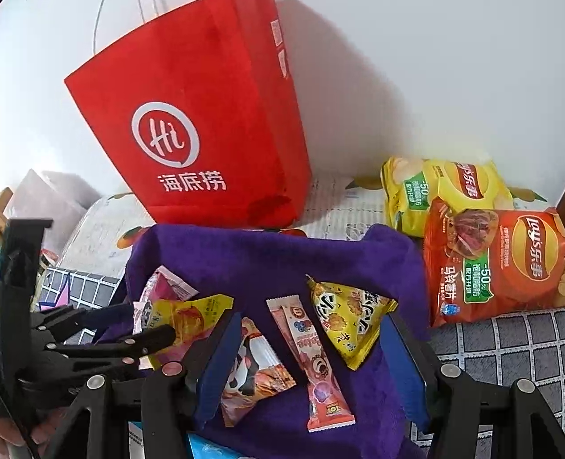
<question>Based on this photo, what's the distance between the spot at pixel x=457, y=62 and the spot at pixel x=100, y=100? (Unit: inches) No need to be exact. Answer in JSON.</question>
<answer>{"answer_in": 16}</answer>
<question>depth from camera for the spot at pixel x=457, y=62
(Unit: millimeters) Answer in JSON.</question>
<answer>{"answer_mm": 223}</answer>
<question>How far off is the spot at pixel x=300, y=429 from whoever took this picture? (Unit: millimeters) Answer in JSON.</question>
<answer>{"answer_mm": 184}</answer>
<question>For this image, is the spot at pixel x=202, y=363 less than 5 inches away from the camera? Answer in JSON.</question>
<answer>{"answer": true}</answer>
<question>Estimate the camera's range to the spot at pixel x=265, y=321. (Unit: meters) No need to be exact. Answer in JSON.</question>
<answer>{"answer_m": 0.26}</answer>
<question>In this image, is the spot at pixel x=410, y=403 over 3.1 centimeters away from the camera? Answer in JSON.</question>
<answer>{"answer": true}</answer>
